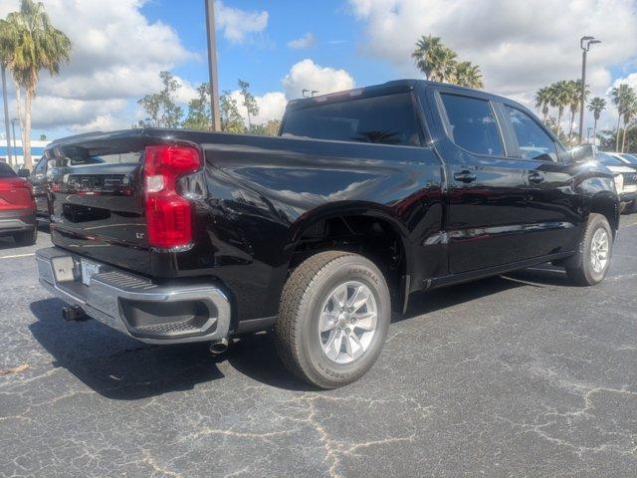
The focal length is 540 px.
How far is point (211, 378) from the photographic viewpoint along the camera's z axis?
10.9 ft

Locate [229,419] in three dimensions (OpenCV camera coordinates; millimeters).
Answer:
(-461, 934, 2777)

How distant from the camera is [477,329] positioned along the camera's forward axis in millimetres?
4203

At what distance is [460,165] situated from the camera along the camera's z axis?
380cm

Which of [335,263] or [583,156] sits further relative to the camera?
[583,156]

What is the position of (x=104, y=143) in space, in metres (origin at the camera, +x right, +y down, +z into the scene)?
(-1.15, -0.51, 2.89)

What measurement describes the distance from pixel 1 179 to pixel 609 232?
26.9 feet

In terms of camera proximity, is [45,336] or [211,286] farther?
[45,336]

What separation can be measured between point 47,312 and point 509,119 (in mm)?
4336

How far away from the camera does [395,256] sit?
11.8ft

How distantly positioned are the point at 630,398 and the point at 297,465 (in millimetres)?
1918

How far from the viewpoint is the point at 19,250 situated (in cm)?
840

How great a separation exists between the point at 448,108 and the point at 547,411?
2.24 meters

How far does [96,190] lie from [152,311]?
85 cm

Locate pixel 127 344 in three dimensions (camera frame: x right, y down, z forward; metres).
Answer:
(-1.39, 0.77, 3.91)

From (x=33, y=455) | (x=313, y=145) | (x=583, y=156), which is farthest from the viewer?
(x=583, y=156)

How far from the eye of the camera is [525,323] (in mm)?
4348

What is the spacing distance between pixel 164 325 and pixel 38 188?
357 inches

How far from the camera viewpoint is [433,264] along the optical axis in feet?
12.1

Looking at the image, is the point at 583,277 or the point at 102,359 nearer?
the point at 102,359

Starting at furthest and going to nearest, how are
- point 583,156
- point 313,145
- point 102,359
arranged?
point 583,156, point 102,359, point 313,145

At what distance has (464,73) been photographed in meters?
38.3

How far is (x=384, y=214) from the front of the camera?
3.25 m
